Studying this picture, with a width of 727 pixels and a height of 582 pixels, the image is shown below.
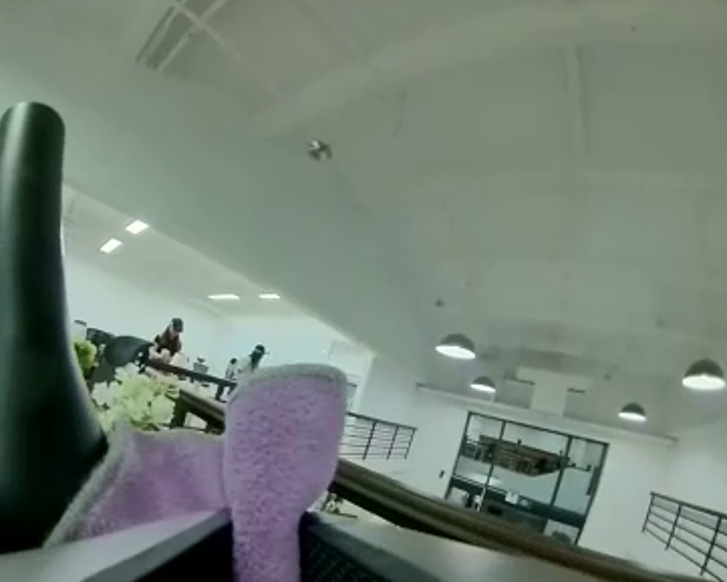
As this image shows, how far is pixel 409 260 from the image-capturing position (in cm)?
422.2

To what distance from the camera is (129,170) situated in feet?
6.355

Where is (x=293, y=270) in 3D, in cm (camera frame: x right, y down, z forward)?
(-76.9, -24.0, 337.2)

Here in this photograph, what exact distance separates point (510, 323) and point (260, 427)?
5.386 meters

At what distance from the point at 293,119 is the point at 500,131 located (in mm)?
1775

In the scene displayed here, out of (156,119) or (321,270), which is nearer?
(156,119)

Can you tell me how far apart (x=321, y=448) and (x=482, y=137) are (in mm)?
3093

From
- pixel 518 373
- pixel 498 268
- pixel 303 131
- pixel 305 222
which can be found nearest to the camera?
pixel 303 131

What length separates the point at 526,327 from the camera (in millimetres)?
4885

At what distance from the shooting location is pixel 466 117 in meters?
2.524

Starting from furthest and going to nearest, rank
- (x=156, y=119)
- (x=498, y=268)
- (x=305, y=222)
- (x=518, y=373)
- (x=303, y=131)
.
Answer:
(x=518, y=373) > (x=498, y=268) > (x=305, y=222) > (x=303, y=131) > (x=156, y=119)

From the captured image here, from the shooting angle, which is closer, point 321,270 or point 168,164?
point 168,164

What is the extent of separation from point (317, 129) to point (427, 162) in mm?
1055

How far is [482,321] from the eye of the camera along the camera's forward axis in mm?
5062

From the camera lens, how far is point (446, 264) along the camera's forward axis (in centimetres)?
415.2

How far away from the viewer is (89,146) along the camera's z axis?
166.2 cm

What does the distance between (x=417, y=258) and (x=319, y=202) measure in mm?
1496

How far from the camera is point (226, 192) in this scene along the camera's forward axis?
2624 millimetres

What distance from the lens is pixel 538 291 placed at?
414.7cm

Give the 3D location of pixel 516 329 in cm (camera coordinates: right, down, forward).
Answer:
(252.0, 53.9, 502.1)

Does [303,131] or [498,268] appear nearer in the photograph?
[303,131]

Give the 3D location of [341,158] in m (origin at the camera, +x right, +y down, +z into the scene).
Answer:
(-0.173, -1.325, 3.050)

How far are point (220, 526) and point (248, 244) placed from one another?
10.108 feet
